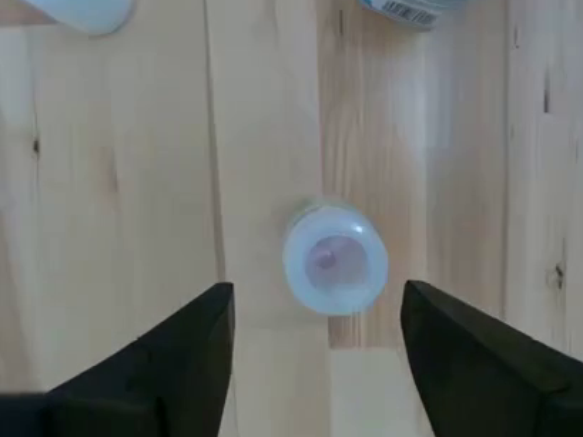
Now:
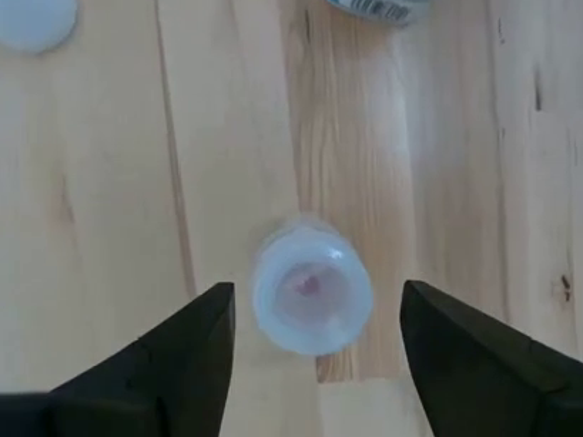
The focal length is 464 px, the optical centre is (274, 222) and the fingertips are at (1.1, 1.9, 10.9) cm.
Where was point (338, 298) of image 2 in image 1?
[358, 268]
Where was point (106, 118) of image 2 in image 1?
[152, 100]
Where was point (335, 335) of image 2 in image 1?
[351, 299]
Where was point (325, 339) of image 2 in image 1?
[342, 302]
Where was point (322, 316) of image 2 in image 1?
[342, 284]
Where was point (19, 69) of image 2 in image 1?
[77, 49]
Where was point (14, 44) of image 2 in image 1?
[80, 28]
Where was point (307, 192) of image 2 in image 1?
[331, 176]
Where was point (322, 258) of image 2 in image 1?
[347, 232]
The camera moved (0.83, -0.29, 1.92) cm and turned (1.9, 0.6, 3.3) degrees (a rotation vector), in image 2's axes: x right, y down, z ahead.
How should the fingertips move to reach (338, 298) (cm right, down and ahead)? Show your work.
Match in image 1: (358, 268)
Lens distortion: small
Corrected for the turn = (358, 268) rotated by (-1.9, -0.6, -3.3) degrees = (356, 279)
Disparity in y = 279 - 298 = -19 px
Pixels from centre = 279 - 222 = 57 px
Depth = (focal length · move down - pixels from centre · move ahead) / disparity = (464 · (-0.29) - 57 · 1.92) / (-19) = (-134.56 - 109.44) / (-19) = -244 / (-19) = 12.8 cm
Right of the camera = (x - centre x) · depth / focal length = (338 - 274) · 12.8 / 464 = 1.8 cm
Down from the camera = (y - centre y) · depth / focal length = (298 - 222) · 12.8 / 464 = 2.1 cm
Offset = (right, down, depth) - fingertips = (1.8, 2.1, 12.8) - (1.1, 1.9, 10.9) = (0.7, 0.2, 1.9) cm
If I closed now, would that point be between the fingertips? no
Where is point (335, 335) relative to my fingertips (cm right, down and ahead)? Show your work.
Match in image 1: (351, 299)
Lens distortion: small
Corrected for the turn = (351, 299) rotated by (-1.9, -0.6, -3.3) degrees = (351, 310)
Disparity in y = 310 - 335 = -25 px
Pixels from centre = 310 - 222 = 88 px
Depth = (focal length · move down - pixels from centre · move ahead) / disparity = (464 · (-0.29) - 88 · 1.92) / (-25) = (-134.56 - 168.96) / (-25) = -303.52 / (-25) = 12.1 cm
Right of the camera = (x - centre x) · depth / focal length = (335 - 274) · 12.1 / 464 = 1.6 cm
Down from the camera = (y - centre y) · depth / focal length = (335 - 222) · 12.1 / 464 = 2.9 cm
Offset = (right, down, depth) - fingertips = (1.6, 2.9, 12.1) - (1.1, 1.9, 10.9) = (0.5, 1.0, 1.2) cm
If I closed now, would that point be between the fingertips? maybe
